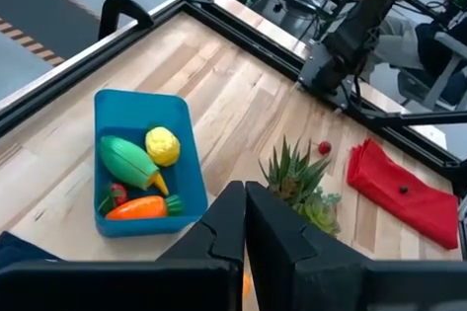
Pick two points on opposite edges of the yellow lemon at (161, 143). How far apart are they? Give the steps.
Physical size ≈ 5.4 cm
Opposite edges: (154, 129), (171, 164)
Size in the image = √((171 − 154)² + (164 − 129)²) = 39 px
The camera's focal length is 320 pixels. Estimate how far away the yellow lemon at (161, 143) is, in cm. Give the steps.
Distance = focal length × physical size / size in the image = 320 × 5.4 / 39 = 44.3 cm
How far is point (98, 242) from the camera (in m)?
0.370
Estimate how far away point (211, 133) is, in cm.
53.8
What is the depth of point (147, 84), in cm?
55.0
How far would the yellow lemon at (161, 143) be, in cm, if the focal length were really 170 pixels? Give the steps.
Distance = focal length × physical size / size in the image = 170 × 5.4 / 39 = 23.5 cm
